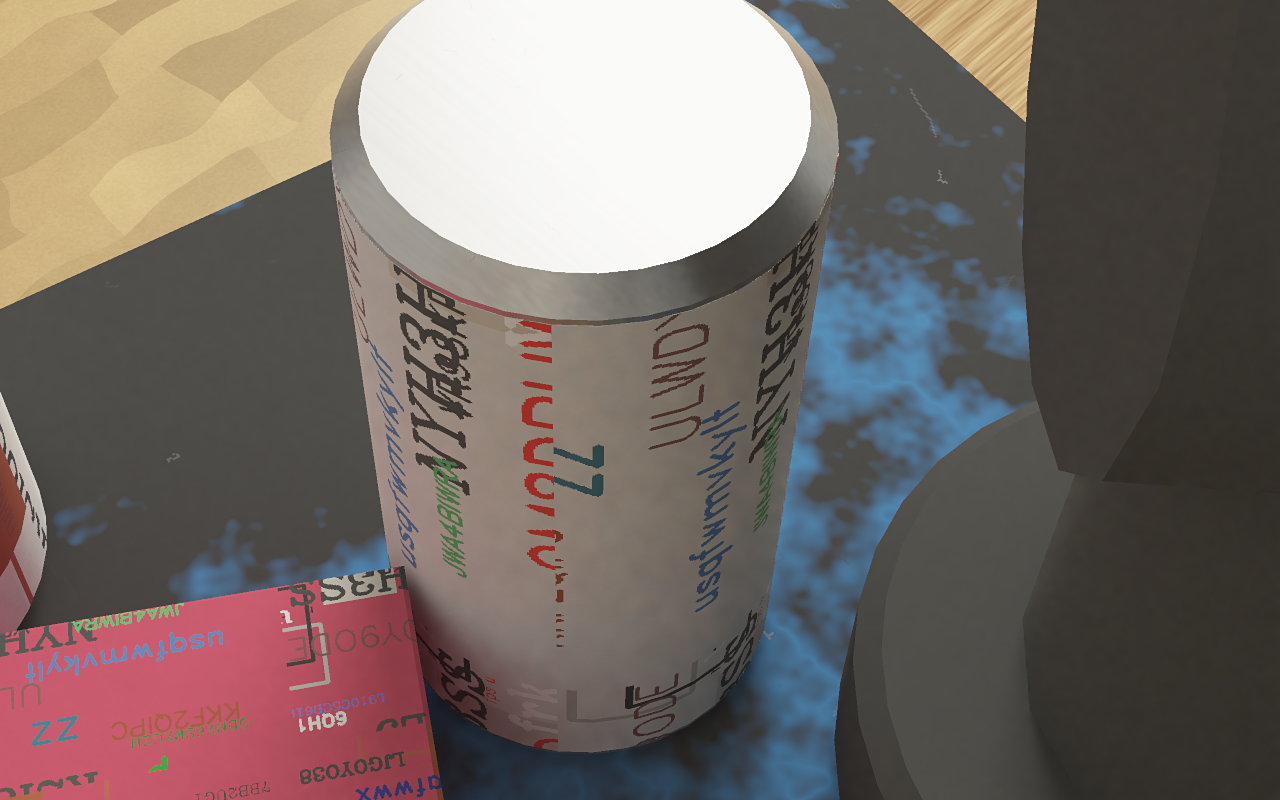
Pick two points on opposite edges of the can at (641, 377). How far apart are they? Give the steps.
Real size ≈ 6.2 cm
Edge pixels: (362, 377), (803, 377)
Size in pixels = 803 - 362 = 441 px
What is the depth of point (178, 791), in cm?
27.3
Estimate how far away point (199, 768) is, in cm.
27.6
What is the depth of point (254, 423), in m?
0.36
